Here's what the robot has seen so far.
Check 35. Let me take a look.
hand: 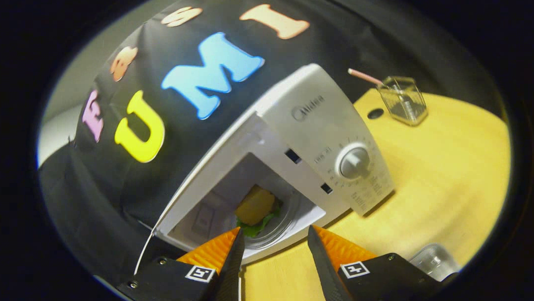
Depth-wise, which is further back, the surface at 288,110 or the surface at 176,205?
My answer is the surface at 176,205.
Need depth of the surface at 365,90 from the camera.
Around 54.5 centimetres.
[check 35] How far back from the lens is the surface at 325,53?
Somewhere near 49.0 centimetres.
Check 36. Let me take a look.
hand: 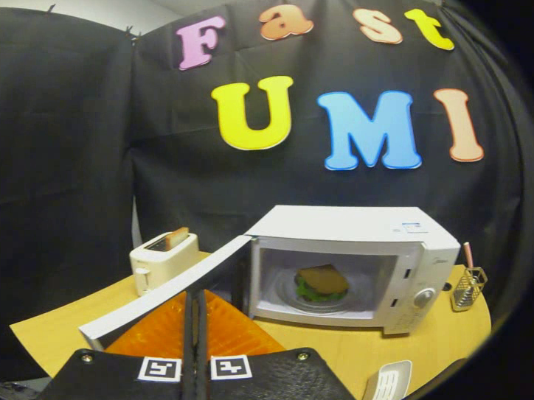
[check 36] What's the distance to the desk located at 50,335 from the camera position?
It's about 27.9 centimetres away.
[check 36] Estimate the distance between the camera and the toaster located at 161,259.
It's about 50.8 centimetres away.
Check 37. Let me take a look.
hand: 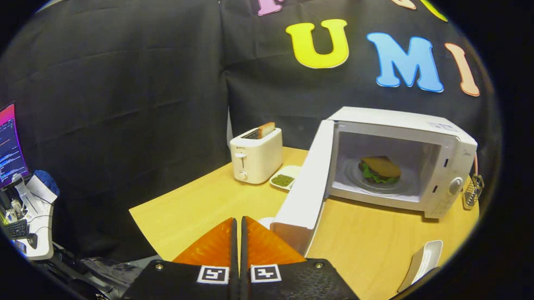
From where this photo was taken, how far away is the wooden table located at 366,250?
26.8 centimetres, roughly.
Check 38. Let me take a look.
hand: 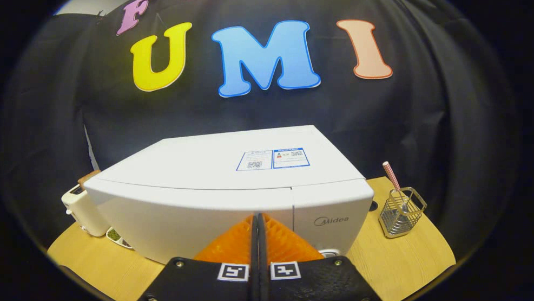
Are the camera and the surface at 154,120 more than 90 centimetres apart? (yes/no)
No.
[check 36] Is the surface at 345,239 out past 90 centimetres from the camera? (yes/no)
No.
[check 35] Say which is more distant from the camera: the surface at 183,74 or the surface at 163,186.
That's the surface at 163,186.
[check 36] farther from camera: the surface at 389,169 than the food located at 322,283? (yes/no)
Yes.
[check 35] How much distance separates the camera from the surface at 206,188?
17.4 centimetres from the camera.
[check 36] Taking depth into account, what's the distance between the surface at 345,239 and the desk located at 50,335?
64.1 centimetres or so.
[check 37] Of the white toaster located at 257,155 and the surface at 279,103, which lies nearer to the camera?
The white toaster located at 257,155, by the look of it.
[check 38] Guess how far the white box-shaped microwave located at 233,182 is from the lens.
Around 17.0 centimetres.
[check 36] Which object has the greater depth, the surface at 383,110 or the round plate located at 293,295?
The surface at 383,110, it's more distant.
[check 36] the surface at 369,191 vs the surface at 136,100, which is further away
The surface at 136,100 is farther.
